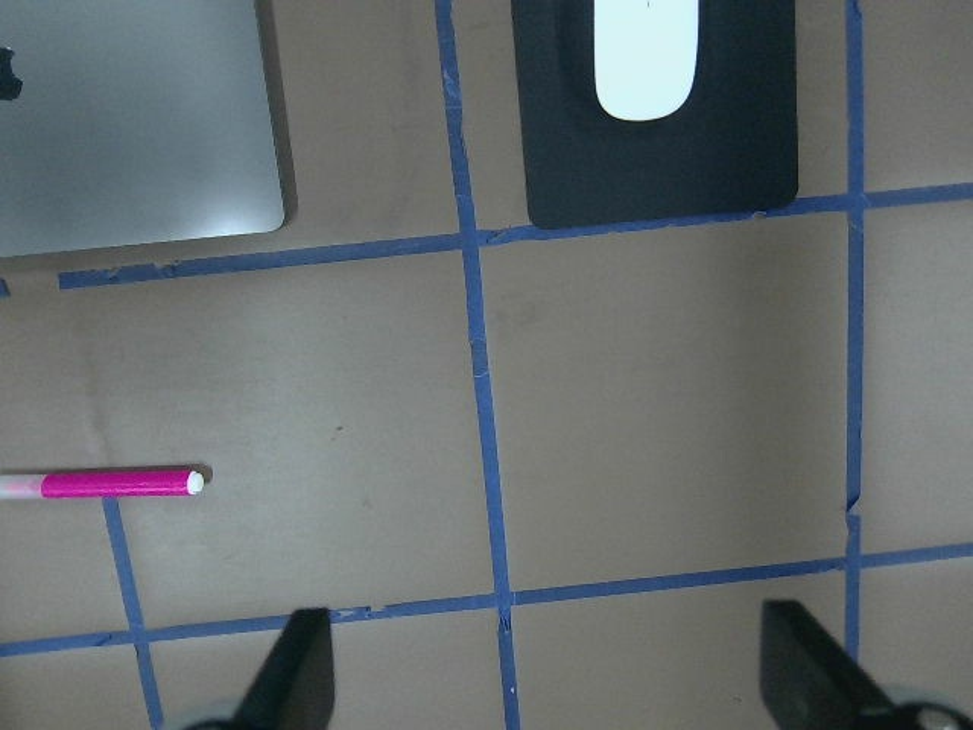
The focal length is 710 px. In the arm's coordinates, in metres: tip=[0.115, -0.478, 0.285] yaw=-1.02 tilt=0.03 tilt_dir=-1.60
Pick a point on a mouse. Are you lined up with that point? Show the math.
Mouse: pixel (646, 61)
Going straight down, the gripper lands at: (498, 397)
Offset right in the picture ~ 0.088 m
Offset up in the picture ~ 0.196 m
Picture right, in the arm's axes = (cos(yaw), sin(yaw)) = (cos(-1.02), sin(-1.02)) = (0.523, -0.852)
Picture up, in the arm's axes = (-sin(yaw), cos(yaw)) = (0.852, 0.523)
Move = offset right * picture right + offset up * picture up = 0.088 * (0.523, -0.852) + 0.196 * (0.852, 0.523) = (0.213, 0.028) m
New position = tip + move = (0.115, -0.478) + (0.213, 0.028) = (0.328, -0.450) m
Distance to move = sqrt(0.213**2 + 0.028**2) = 0.215 m
Lined up (within 0.02 m)? 0.215 >= 0.02, so no
